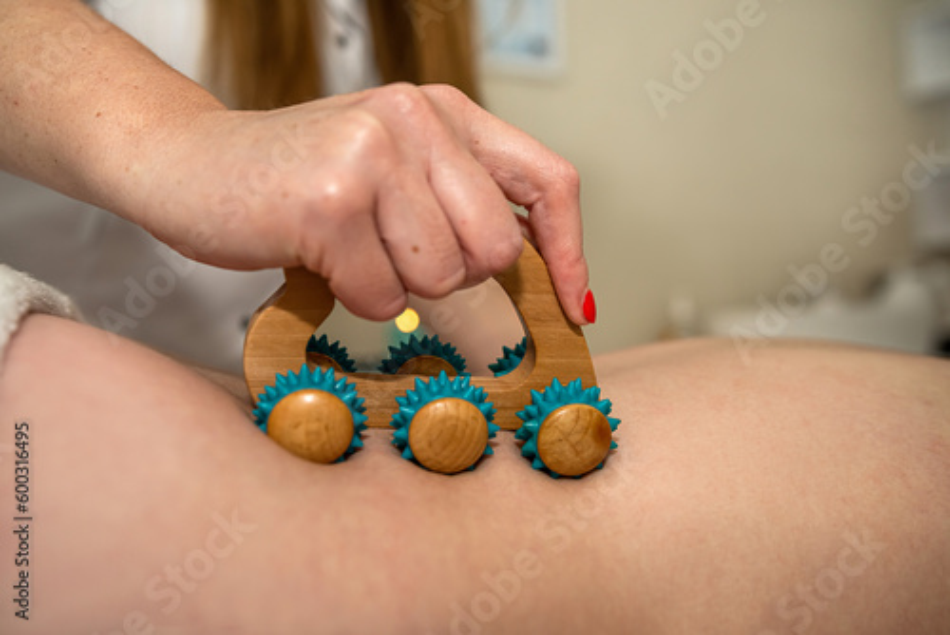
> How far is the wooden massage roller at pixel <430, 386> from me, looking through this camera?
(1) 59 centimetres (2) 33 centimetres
(2) 33 centimetres
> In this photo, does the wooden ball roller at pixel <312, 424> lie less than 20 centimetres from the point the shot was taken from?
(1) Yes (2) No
(2) No
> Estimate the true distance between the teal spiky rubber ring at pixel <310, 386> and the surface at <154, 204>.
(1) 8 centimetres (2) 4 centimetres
(1) 8 centimetres
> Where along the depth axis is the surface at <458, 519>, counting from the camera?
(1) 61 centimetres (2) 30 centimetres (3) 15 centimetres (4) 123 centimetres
(2) 30 centimetres
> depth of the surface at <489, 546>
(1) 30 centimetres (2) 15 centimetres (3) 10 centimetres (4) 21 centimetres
(1) 30 centimetres
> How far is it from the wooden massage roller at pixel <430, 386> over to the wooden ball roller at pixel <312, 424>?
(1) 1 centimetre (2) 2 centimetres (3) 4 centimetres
(3) 4 centimetres
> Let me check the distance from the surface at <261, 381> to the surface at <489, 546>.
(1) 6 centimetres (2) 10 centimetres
(2) 10 centimetres
